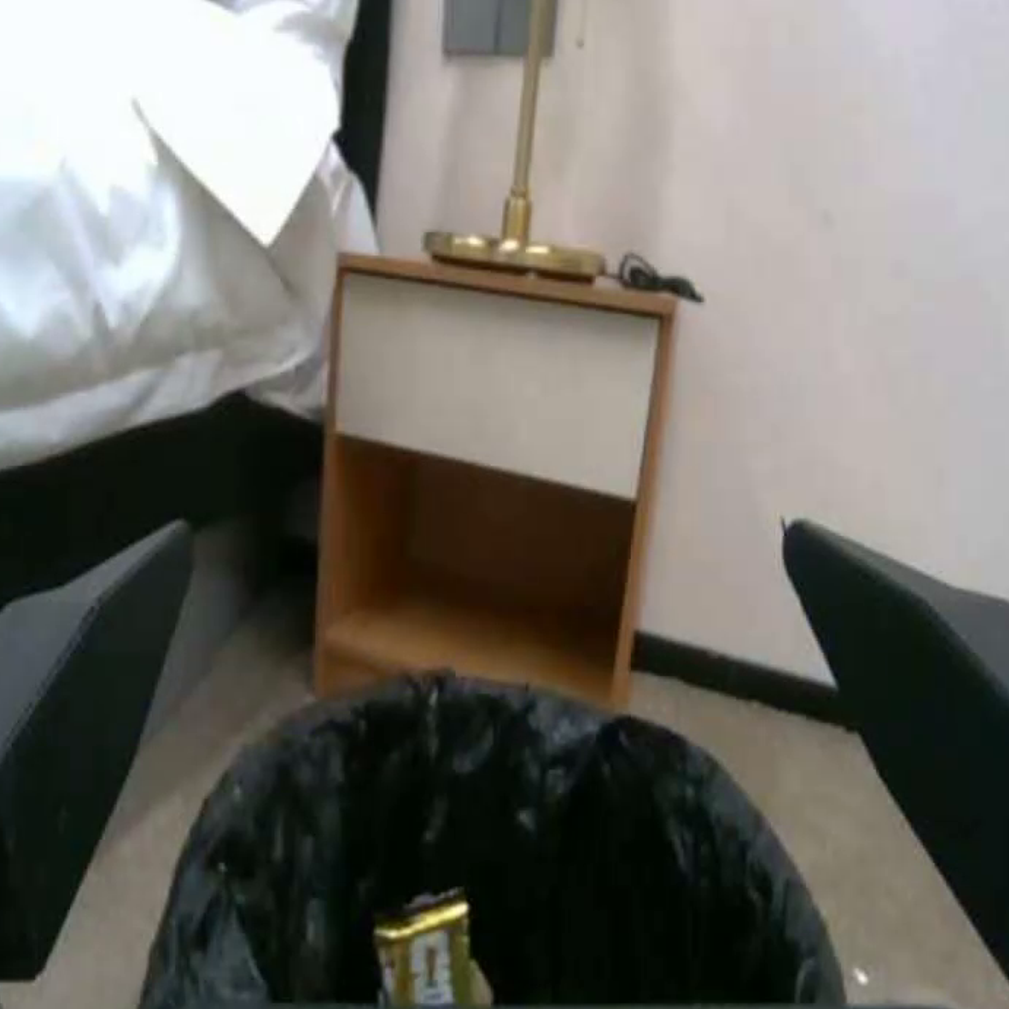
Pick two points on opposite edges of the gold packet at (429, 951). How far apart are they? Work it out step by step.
Actual span ≈ 4.8 cm
Endpoints: (377, 957), (470, 948)
Span in the image = √((470 − 377)² + (957 − 948)²) = 93 px
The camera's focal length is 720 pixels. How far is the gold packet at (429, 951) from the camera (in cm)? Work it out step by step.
Distance = focal length × actual span ÷ span in the image = 720 × 4.8 ÷ 93 = 37.2 cm
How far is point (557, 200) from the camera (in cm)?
107.2
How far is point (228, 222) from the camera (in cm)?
66.1
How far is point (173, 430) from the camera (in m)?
0.723
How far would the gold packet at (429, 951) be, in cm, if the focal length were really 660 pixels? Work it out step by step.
Distance = focal length × actual span ÷ span in the image = 660 × 4.8 ÷ 93 = 34.1 cm
